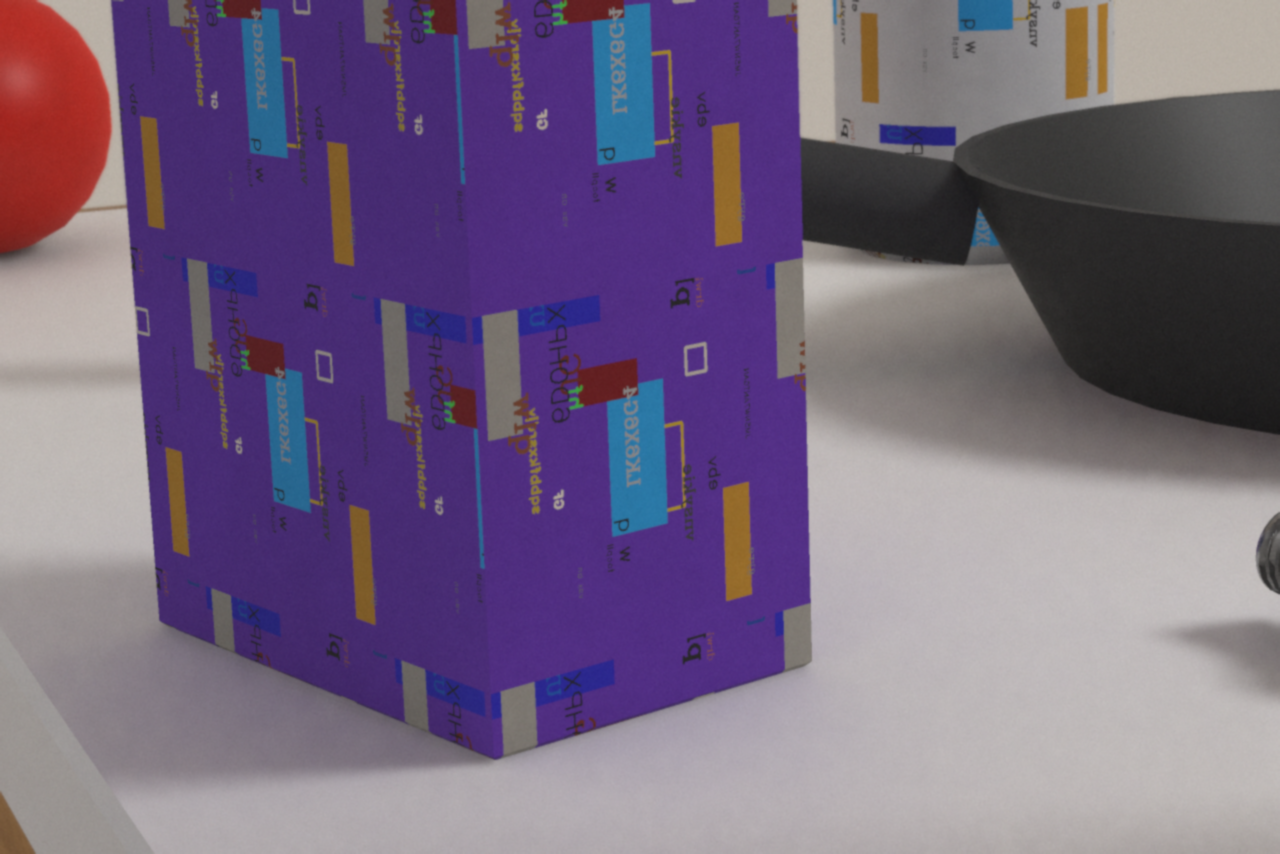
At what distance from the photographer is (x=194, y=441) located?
1.372 feet

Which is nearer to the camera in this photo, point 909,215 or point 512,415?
point 512,415

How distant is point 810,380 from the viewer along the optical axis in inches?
23.53

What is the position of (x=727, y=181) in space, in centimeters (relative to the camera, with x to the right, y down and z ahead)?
(1.2, -3.4, 38.1)

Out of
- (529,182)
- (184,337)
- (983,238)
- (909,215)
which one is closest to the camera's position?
(529,182)

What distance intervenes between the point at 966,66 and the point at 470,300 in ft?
1.245

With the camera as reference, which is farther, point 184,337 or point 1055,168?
point 1055,168

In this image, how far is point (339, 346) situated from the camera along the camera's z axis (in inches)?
15.04

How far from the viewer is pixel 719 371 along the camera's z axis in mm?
385

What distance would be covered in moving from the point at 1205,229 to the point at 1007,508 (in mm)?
68

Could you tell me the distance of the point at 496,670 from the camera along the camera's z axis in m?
0.368

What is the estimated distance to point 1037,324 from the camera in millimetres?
649

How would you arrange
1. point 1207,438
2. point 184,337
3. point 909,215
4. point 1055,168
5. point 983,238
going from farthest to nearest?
point 983,238 → point 1055,168 → point 909,215 → point 1207,438 → point 184,337

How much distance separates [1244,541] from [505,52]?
0.174m

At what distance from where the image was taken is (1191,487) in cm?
49.8

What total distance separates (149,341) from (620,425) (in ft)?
0.290

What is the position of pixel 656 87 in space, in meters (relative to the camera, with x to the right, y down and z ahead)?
(0.002, -0.045, 0.370)

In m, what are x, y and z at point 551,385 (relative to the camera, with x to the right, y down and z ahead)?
(-0.012, -0.005, 0.366)

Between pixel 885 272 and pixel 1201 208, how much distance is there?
0.281 feet

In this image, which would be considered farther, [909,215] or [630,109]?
[909,215]

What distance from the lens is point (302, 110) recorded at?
37.9cm

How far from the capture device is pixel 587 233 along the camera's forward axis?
1.202ft
